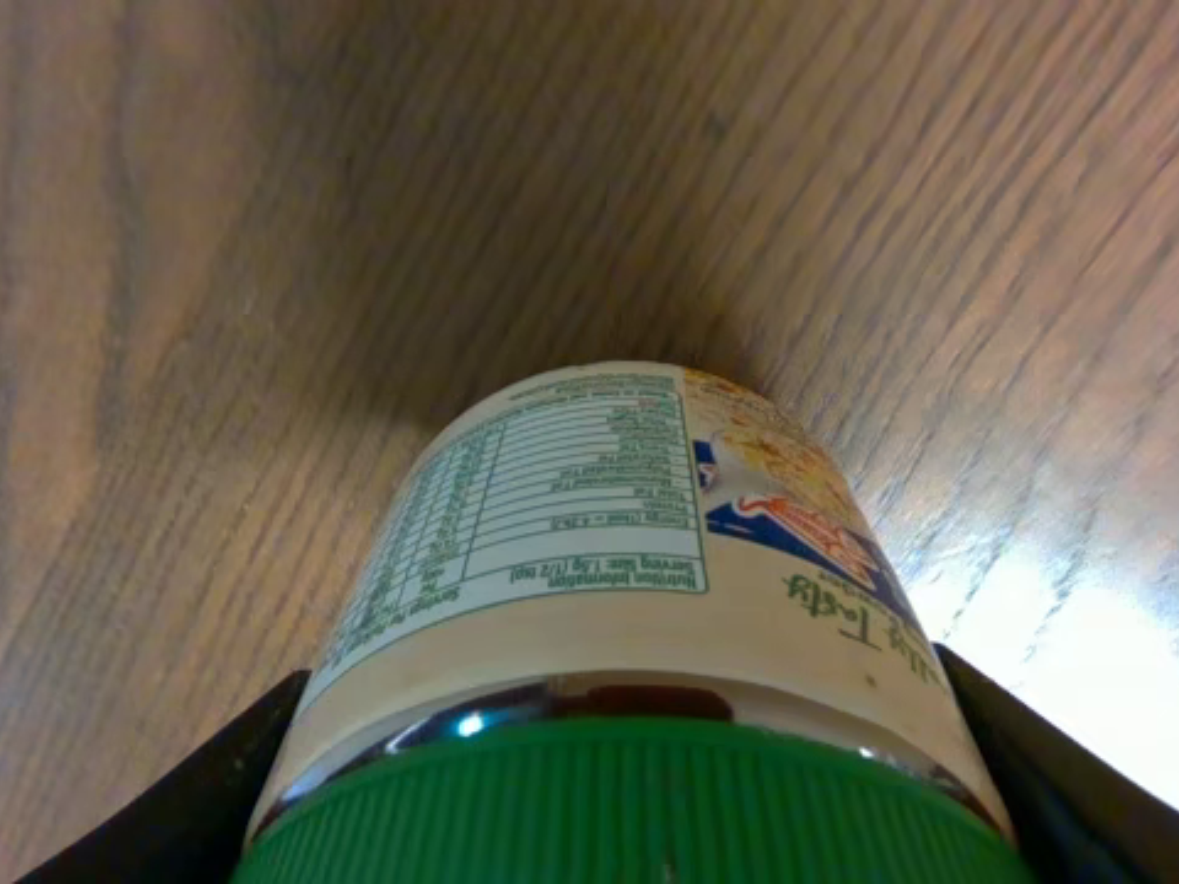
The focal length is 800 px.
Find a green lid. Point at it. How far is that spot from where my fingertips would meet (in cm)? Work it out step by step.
Where the fingertips would meet: at (597, 730), depth ≈ 9.5 cm
Green lid: at (593, 799), depth ≈ 5.1 cm
Ahead = object depth - fingertip depth = 5.1 - 9.5 = -4.4 cm
Right of the fingertips ≈ 0.0 cm
Down from the fingertips ≈ -1.2 cm
Straight-line distance = sqrt(ahead^2 + right^2 + down^2) = sqrt((-4.4)^2 + 0.0^2 + (-1.2)^2) = 4.6 cm
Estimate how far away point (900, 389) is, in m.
0.123
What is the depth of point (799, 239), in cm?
12.1
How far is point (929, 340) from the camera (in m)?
0.121
